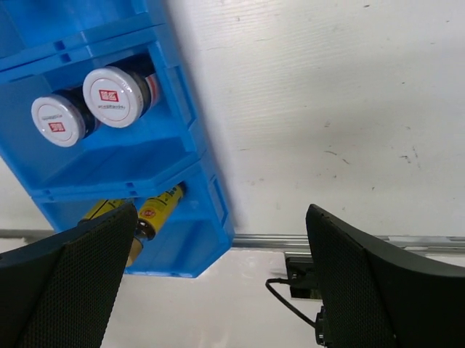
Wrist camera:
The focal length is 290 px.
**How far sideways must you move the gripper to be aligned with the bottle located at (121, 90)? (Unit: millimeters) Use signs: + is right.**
-103

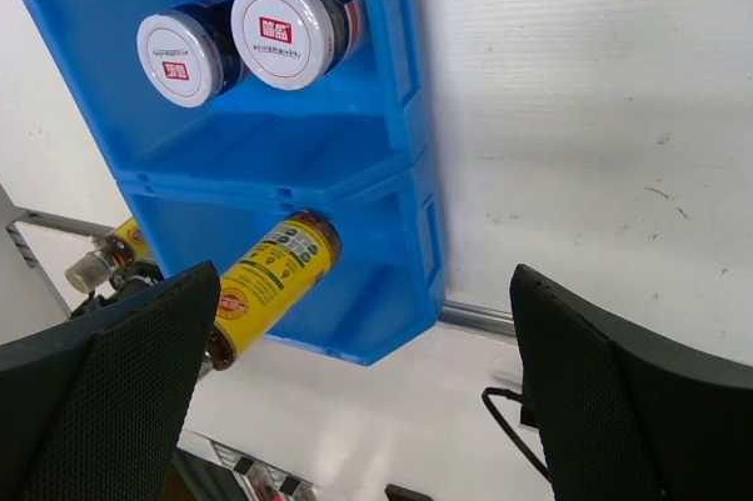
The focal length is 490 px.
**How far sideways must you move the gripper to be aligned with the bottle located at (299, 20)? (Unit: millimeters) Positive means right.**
-39

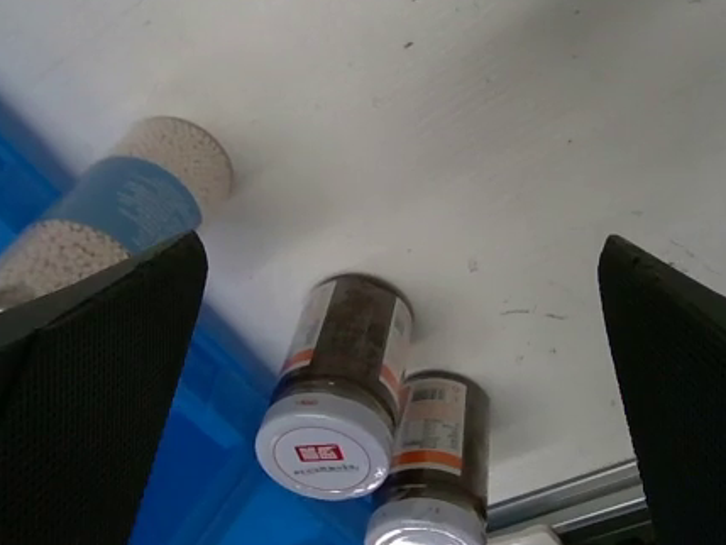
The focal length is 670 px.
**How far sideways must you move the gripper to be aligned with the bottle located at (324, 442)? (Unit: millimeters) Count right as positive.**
-40

